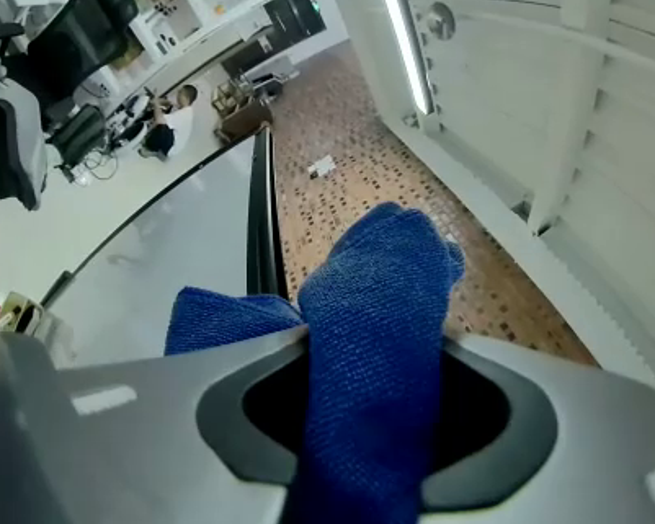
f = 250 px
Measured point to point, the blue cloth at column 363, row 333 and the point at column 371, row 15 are 266 cm apart.
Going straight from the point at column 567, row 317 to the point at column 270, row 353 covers 164 cm.
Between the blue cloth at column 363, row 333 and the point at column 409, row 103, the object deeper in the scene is the point at column 409, row 103.
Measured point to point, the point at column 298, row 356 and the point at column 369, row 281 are 4 cm apart.
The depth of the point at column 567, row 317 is 100 cm.
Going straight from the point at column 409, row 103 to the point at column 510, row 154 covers 146 cm.
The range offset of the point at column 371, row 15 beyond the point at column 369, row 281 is 143 cm.
